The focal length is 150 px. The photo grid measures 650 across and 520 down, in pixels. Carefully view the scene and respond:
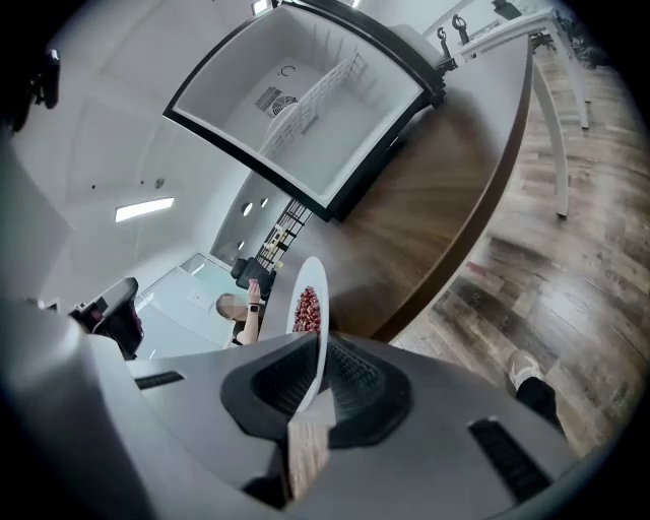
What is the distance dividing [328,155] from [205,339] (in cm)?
299.5

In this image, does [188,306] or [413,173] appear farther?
[188,306]

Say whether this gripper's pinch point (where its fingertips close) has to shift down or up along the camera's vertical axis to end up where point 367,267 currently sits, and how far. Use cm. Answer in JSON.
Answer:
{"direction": "up", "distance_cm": 4.3}

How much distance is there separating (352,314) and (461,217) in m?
0.13

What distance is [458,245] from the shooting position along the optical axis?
0.09m

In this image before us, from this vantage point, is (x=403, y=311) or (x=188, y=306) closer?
(x=403, y=311)

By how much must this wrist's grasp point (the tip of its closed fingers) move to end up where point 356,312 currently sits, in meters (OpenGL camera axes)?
(0.038, 0.001, -0.036)

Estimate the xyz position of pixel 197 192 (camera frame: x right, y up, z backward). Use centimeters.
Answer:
(-312.4, 162.7, -295.1)

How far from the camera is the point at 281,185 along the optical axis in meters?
0.27

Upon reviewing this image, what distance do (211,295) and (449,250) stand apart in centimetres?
373.4

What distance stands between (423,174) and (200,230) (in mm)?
4678

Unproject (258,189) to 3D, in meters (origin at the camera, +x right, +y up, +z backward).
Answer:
(-2.103, 2.197, -4.399)

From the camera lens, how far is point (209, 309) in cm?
248.8

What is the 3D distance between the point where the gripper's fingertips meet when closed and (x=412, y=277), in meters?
0.09

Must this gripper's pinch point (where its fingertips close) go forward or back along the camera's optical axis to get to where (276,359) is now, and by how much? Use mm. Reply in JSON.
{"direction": "back", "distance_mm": 41}

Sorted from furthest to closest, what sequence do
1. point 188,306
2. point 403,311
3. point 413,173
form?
point 188,306, point 413,173, point 403,311

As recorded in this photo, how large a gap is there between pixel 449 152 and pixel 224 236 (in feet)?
18.09

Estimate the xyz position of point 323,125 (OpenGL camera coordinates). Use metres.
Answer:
(-0.004, 0.419, -0.393)

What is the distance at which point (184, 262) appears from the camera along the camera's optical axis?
2.82 meters

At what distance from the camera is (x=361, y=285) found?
0.16 m

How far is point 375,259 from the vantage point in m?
0.16

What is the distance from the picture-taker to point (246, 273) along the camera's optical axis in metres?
2.21

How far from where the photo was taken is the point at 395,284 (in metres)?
0.12

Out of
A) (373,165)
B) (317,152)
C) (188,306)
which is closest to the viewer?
(373,165)

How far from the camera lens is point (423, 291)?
0.10 metres

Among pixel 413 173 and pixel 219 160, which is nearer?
pixel 413 173
